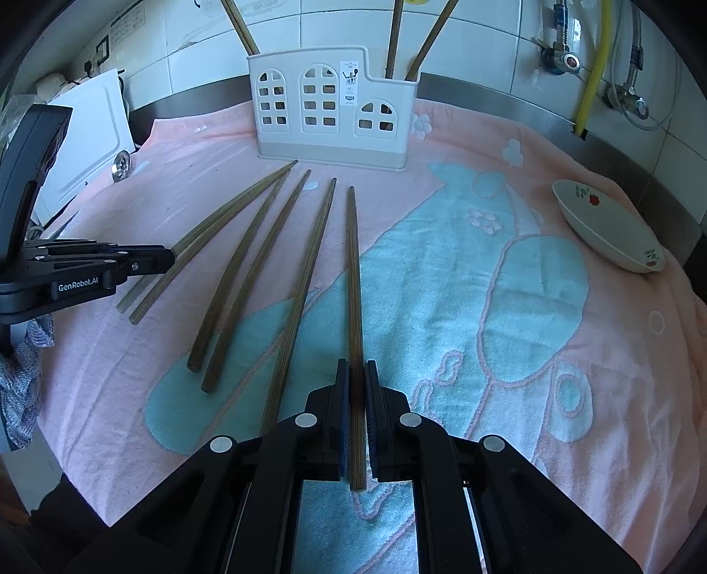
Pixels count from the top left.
In three-dimensional space, how far apart are the point at (519, 128) and the utensil holder @ (332, 115)? Answer: 26.8 cm.
I'd like to know which is nearer the camera: the point at (167, 364) or the utensil holder @ (332, 115). Answer: The point at (167, 364).
Need the farther of the point at (480, 406) and the point at (156, 253) from the camera. Answer: The point at (156, 253).
how far away is the point at (379, 356) from the camera in this shot Answer: 13.6 cm.
Estimate the distance that separates the point at (156, 253) and the point at (379, 356). Answer: 16.6 cm.
Now find how far the point at (268, 290) is from the point at (247, 409). Answer: 7.5 cm.
